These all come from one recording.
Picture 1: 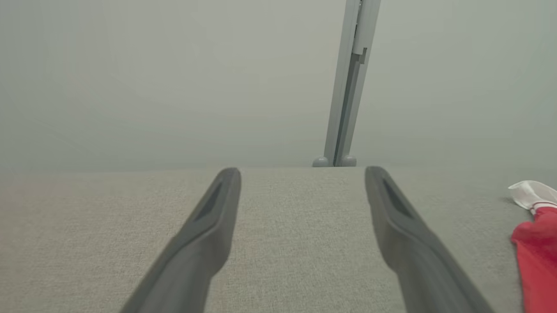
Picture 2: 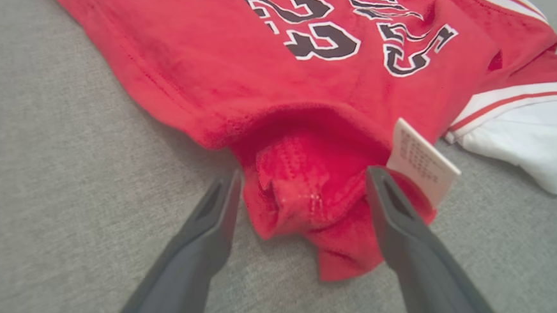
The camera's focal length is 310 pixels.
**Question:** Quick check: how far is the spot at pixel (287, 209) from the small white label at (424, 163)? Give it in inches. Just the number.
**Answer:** 1.9

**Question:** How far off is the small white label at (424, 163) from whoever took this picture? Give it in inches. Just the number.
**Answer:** 3.9

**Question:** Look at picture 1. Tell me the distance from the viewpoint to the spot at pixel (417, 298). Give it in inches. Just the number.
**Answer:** 2.6

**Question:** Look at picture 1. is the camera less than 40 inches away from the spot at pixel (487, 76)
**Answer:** yes

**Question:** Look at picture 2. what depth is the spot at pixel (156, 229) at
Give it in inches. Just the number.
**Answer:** 4.9

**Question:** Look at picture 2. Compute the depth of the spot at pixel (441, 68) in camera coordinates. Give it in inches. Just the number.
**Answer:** 6.5

